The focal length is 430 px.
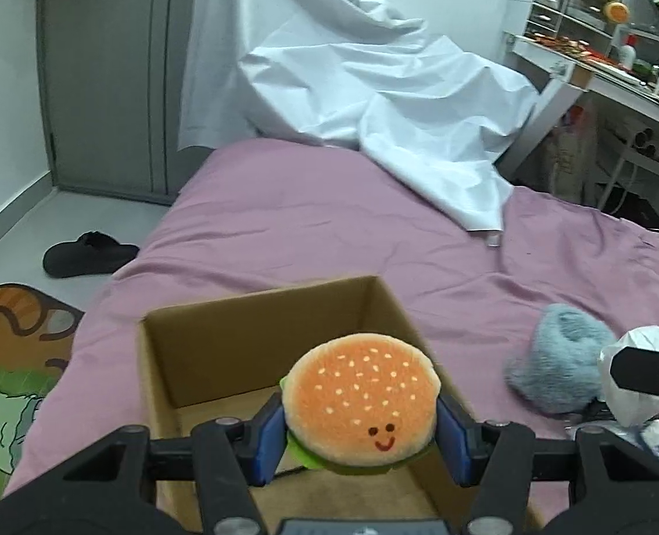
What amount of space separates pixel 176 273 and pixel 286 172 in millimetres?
233

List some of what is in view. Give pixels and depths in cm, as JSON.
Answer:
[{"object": "slipper", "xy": [84, 254], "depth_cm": 101.1}, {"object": "plush hamburger", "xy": [359, 402], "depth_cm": 12.9}, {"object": "pink bedsheet", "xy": [309, 213], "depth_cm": 49.5}, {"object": "open cardboard box", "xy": [253, 313], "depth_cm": 26.0}, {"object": "crumpled white sheet", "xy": [368, 86], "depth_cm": 72.9}]

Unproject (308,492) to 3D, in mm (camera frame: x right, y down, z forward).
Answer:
(-15, 143, 250)

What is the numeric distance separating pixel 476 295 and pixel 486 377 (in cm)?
10.4

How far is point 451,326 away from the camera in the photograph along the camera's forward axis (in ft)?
1.233

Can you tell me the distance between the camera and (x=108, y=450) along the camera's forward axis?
3.17 inches

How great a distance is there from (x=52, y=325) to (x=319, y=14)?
0.893 metres

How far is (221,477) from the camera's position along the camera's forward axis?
0.073 meters

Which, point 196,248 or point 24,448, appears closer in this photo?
point 24,448

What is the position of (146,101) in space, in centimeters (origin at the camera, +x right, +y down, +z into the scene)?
(-54.8, -49.9, 114.4)

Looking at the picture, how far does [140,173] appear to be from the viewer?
128.9 cm

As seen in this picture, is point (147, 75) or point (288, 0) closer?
point (288, 0)

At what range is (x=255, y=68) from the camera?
0.608 meters

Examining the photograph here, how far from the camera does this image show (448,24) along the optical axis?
914 millimetres

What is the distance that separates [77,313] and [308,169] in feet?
2.358

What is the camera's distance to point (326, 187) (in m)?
0.547

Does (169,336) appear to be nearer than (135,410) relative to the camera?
Yes

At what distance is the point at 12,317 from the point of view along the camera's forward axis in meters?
0.870
